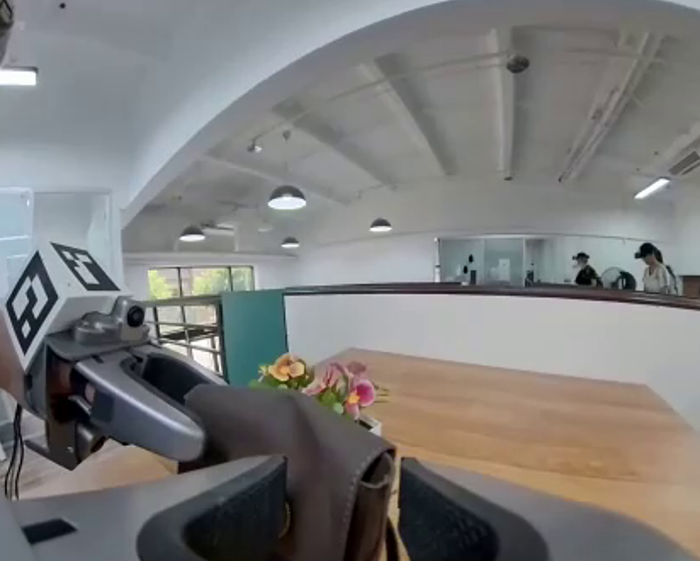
Please tell me the depth of the point at [383, 198] as seen from the camera. Roughly is fine. Tell me briefly.
6.0 m or so.
Can you estimate how far the point at [522, 466] is from the point at [383, 198]? Roughly is fine. Answer in a sentence.
My estimate is 6.2 m.
Give the depth of the point at [371, 257] relative to the camera. Roughly is fine. Tell me briefly.
Maybe 6.0 m.
Tell me the distance from the camera to the point at [138, 272]. Roughly is fine. Tell me briefly.
Estimated at 4.4 m.
Please tell me the depth of the point at [479, 160] as seen from the camera. Roughly is fine. Tell me briefly.
4.9 m from the camera.
Ranking the point at [403, 155] and the point at [522, 466] by distance from the camera, which comes out farther? Tell me briefly.
Looks like the point at [403, 155].
At what distance from the camera does the point at [252, 230] appear? Roughly is fine. Answer in a sentence.
It's 6.3 m away.
Based on this photo, what's the distance between the point at [138, 272] and the point at [479, 160]? Roughly is fine. Tell me briefly.
Around 7.3 m, point to point.
